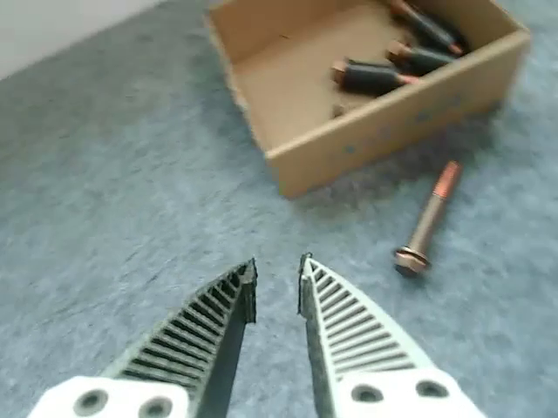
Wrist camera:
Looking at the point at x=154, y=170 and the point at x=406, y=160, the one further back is the point at x=154, y=170.
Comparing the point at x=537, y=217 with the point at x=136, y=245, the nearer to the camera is the point at x=537, y=217.
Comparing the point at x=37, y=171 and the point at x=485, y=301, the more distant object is the point at x=37, y=171.
